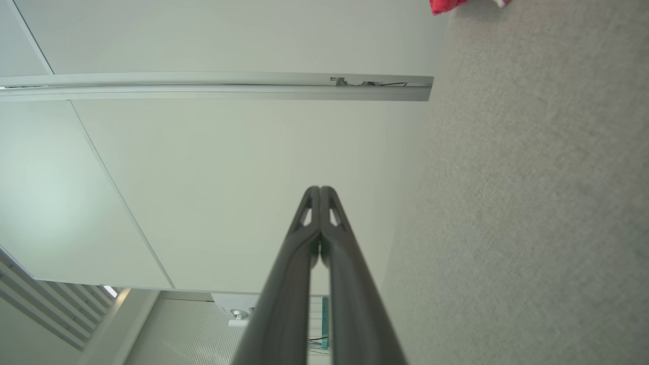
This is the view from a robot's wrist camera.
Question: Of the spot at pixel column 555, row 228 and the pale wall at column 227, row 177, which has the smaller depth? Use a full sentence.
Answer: When the spot at pixel column 555, row 228 and the pale wall at column 227, row 177 are compared by distance to the camera, the closer is the spot at pixel column 555, row 228.

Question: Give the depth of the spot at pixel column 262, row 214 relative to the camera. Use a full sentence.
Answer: The z-distance from the camera to the spot at pixel column 262, row 214 is 93 cm.

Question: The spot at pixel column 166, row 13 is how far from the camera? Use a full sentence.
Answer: The camera sees the spot at pixel column 166, row 13 at a depth of 55 cm.

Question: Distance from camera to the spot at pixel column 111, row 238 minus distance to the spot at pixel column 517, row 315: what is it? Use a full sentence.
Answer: The extra depth of the spot at pixel column 111, row 238 over the spot at pixel column 517, row 315 is 84 cm.

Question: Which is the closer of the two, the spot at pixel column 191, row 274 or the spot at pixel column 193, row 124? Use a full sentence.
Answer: The nearer to the camera, of the spot at pixel column 191, row 274 and the spot at pixel column 193, row 124, is the spot at pixel column 193, row 124.

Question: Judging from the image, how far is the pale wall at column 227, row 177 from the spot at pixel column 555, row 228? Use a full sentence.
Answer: A string stretched from the pale wall at column 227, row 177 to the spot at pixel column 555, row 228 would measure 83 cm.

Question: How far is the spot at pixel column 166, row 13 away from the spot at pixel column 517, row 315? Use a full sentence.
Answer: The real-world distance between the spot at pixel column 166, row 13 and the spot at pixel column 517, row 315 is approximately 79 cm.

